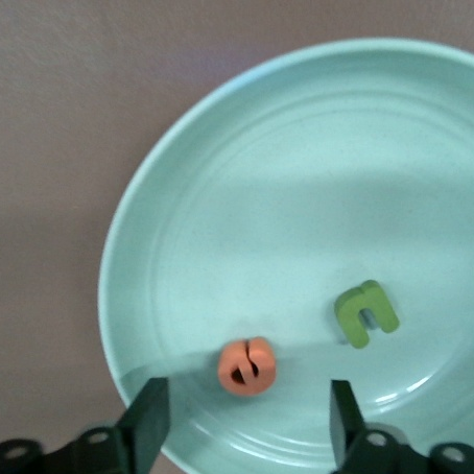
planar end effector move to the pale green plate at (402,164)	6.0 cm to the right, 9.4 cm up
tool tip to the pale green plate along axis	0.6 cm
